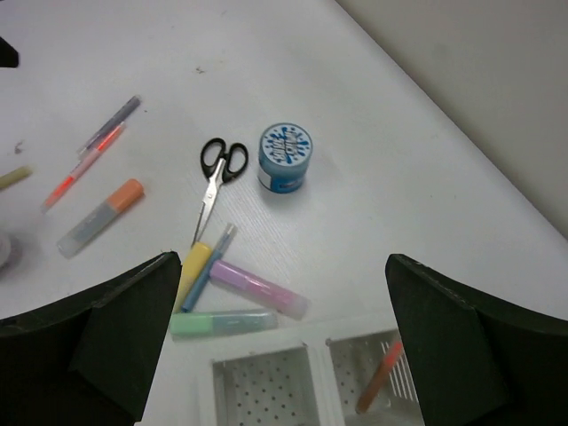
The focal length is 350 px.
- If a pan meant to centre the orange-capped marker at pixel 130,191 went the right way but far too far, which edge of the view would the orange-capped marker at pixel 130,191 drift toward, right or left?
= right
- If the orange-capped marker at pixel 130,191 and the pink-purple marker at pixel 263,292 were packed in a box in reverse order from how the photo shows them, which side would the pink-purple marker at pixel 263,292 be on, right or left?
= left
